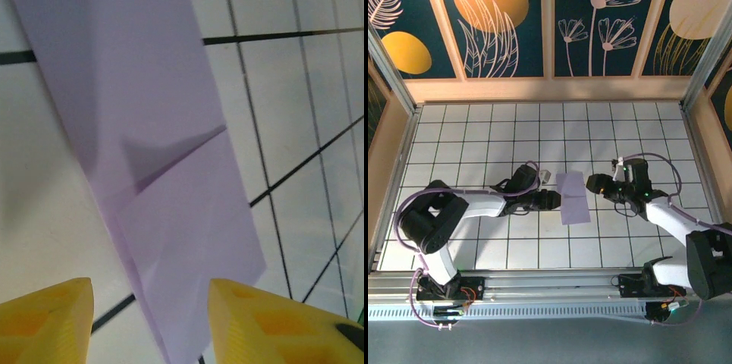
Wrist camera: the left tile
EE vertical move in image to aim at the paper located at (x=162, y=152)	up
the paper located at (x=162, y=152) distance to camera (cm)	14.0
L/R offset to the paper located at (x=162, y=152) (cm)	right by 0.6
